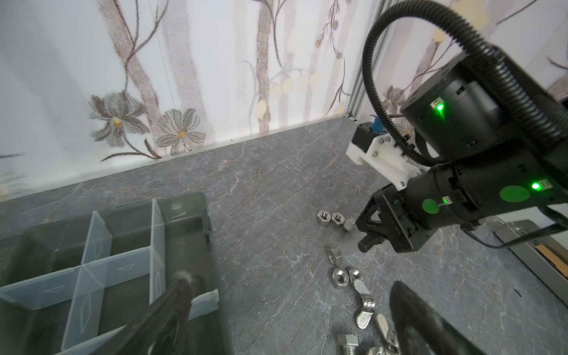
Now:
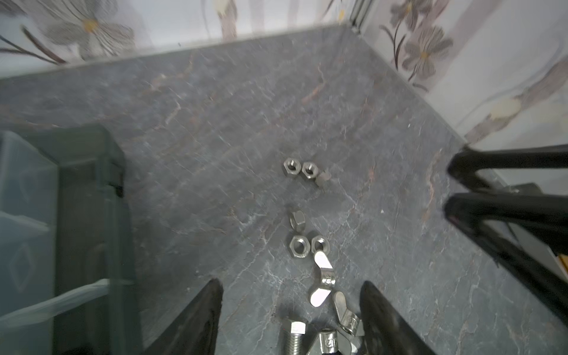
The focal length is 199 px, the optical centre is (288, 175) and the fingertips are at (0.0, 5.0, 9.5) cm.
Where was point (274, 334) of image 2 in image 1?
[331, 352]
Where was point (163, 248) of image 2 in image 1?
[237, 281]
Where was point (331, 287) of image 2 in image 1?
[372, 310]
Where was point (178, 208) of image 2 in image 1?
[245, 251]
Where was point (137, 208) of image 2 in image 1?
[217, 251]
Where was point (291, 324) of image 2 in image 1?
[345, 336]
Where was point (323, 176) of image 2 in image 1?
[349, 222]
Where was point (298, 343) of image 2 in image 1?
[353, 353]
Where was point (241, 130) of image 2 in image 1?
[282, 193]
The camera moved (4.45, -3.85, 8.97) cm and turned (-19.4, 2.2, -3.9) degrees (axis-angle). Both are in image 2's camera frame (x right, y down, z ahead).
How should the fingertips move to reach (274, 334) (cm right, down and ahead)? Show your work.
Same point in image 1: (331, 352)
Lens distortion: small
Corrected for the turn = (331, 352) rotated by (19.4, -2.2, 3.9) degrees = (308, 257)
Disparity in y = 257 - 334 = -77 px
Pixels from centre = 257 - 175 = 82 px
Depth = (focal length · move down - pixels from centre · move ahead) / disparity = (199 · (-3.85) - 82 · 8.97) / (-77) = (-766.15 - 735.54) / (-77) = -1501.69 / (-77) = 19.5 cm
Right of the camera ≈ -1.4 cm
Down from the camera ≈ 14.6 cm
Offset = (right, down, depth) - fingertips = (-1.4, 14.6, 19.5) - (0.0, 5.0, 9.5) = (-1.4, 9.6, 10.0) cm
Would closing now pinch that exact spot? no
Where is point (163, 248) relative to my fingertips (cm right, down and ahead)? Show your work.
Same point in image 1: (237, 281)
Lens distortion: small
Corrected for the turn = (237, 281) rotated by (19.4, -2.2, 3.9) degrees = (230, 202)
Disparity in x = 230 - 163 = 67 px
Pixels from centre = 230 - 288 = -58 px
Depth = (focal length · move right - pixels from centre · move ahead) / disparity = (199 · 4.45 - (-58) · 8.97) / 67 = (885.55 - (-520.26)) / 67 = 1405.81 / 67 = 21.0 cm
Right of the camera ≈ -13.3 cm
Down from the camera ≈ 7.3 cm
Offset = (right, down, depth) - fingertips = (-13.3, 7.3, 21.0) - (0.0, 5.0, 9.5) = (-13.3, 2.3, 11.5) cm
Would closing now pinch that exact spot? no
